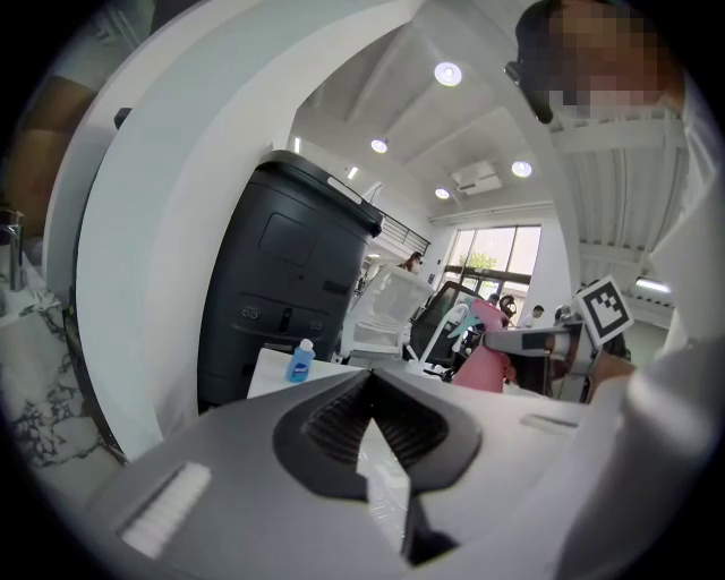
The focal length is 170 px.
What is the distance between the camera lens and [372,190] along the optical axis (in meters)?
5.640

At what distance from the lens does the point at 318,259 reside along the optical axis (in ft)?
1.818

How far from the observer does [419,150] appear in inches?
163.46

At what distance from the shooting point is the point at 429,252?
6796mm

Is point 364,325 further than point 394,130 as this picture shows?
No

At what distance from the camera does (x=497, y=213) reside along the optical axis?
4235 millimetres

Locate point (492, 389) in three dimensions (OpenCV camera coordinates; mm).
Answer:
(163, 130, 171)

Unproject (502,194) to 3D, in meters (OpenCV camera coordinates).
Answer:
(4.026, -2.785, 3.849)

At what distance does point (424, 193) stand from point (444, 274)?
3.315 m

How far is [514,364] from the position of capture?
18.2 centimetres

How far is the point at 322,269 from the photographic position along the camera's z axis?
22.44 inches

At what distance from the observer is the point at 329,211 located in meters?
0.530

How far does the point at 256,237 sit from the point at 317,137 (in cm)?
597.8

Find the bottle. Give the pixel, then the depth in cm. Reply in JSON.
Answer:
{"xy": [480, 363], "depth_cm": 19.0}

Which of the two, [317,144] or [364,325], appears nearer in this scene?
[364,325]

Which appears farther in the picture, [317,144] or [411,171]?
[411,171]

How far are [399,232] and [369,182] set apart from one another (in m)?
2.128

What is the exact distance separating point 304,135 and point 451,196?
528.2 cm
